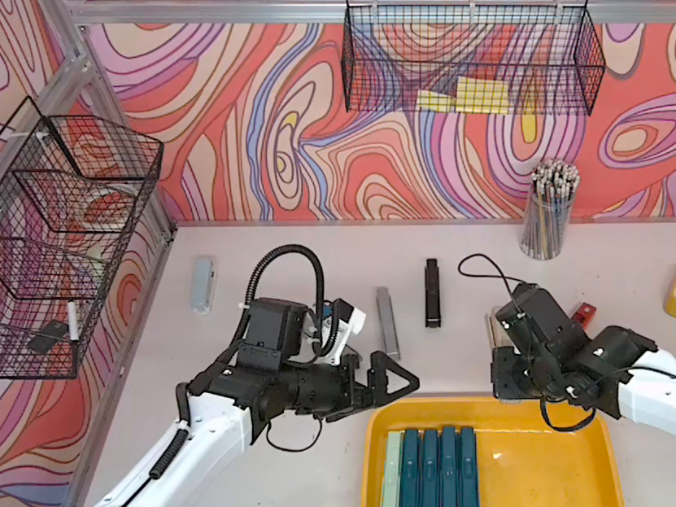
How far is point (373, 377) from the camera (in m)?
0.699
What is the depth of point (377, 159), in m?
1.159
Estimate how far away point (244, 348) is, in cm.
65.5
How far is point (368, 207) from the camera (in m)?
1.252
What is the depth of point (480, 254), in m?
0.661
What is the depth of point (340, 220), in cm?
126.7
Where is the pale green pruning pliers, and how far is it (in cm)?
(392, 443), 89.2 cm
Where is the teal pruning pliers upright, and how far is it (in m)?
(468, 458), 0.869 m
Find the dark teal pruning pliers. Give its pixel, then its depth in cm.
(409, 438), 91.0 cm
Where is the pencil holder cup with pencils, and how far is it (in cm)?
(555, 183), 103.8 cm
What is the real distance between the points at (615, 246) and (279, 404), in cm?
81.2
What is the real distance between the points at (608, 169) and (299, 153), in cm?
61.0
